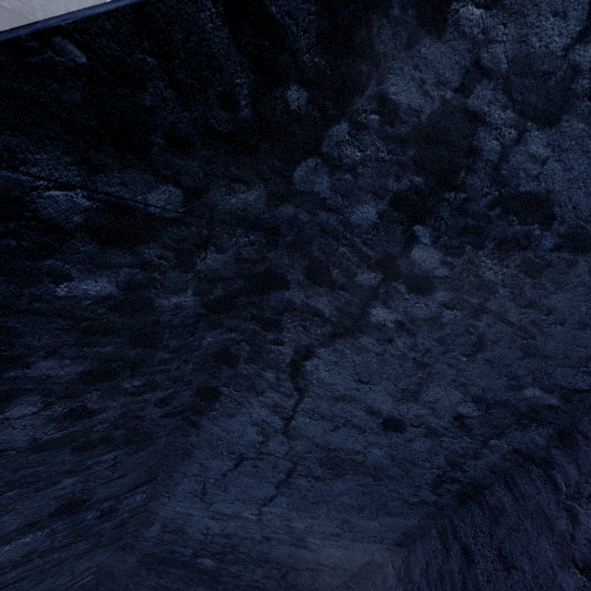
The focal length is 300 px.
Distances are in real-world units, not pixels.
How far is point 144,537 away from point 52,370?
264 centimetres

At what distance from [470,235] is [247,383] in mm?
1598

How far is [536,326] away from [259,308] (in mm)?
1657

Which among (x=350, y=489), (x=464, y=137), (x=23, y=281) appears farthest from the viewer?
(x=350, y=489)

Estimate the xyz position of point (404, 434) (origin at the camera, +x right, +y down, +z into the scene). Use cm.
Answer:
(80, 103, 219)

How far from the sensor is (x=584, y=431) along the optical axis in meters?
2.02

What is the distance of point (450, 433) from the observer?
7.10 ft

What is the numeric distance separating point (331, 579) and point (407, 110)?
4266mm

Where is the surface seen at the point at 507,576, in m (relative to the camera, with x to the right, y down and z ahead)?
(1.48, 1.96, 2.06)

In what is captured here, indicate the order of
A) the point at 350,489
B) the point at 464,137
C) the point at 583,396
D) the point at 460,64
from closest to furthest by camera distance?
1. the point at 460,64
2. the point at 464,137
3. the point at 583,396
4. the point at 350,489

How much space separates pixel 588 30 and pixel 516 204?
662 mm

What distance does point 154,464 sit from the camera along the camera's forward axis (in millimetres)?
2375

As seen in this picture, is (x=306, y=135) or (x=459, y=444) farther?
(x=459, y=444)

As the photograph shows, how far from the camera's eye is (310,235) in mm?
1537

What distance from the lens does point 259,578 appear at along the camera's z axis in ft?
10.5

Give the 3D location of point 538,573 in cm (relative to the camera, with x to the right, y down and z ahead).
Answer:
(158, 181, 192)

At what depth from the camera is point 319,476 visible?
2.43 meters

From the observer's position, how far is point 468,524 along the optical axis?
2436mm

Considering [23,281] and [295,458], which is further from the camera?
[295,458]

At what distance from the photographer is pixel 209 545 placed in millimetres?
2939

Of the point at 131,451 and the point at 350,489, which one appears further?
the point at 350,489

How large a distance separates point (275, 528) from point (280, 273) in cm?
258

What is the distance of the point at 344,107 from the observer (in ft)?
4.04
